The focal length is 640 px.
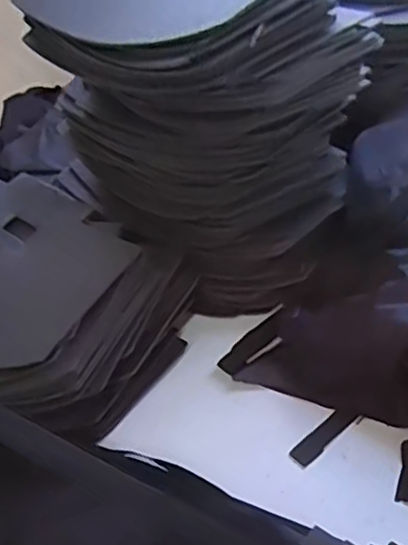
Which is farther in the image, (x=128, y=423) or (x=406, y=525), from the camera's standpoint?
(x=128, y=423)

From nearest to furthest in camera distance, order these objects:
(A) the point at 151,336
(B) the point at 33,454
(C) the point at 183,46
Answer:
1. (C) the point at 183,46
2. (B) the point at 33,454
3. (A) the point at 151,336

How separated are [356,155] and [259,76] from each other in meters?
0.171

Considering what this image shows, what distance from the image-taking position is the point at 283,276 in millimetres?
655

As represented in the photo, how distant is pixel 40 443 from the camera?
1.794 feet

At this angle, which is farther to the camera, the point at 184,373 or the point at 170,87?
the point at 184,373

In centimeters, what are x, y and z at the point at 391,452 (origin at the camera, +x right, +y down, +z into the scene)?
(17.0, 16.3, 54.9)

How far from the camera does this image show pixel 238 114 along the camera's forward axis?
21.50 inches

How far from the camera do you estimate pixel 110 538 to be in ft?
1.691

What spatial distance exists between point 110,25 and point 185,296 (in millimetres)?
235

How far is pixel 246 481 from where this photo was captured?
54.9 centimetres

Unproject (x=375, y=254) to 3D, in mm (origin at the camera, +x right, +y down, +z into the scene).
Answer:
(165, -17, 608)

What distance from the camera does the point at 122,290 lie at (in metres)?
0.557

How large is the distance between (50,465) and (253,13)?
387 mm

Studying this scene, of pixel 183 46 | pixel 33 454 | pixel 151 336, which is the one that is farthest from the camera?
pixel 151 336

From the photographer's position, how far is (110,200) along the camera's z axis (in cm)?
72.8

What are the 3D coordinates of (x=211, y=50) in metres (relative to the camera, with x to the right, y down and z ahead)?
(0.008, -0.155, 0.493)

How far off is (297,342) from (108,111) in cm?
27.8

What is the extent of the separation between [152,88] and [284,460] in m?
0.327

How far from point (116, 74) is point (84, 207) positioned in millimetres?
131

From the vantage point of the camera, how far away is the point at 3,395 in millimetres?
541

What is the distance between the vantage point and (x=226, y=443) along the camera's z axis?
582 mm

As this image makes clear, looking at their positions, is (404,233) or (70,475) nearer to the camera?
(70,475)
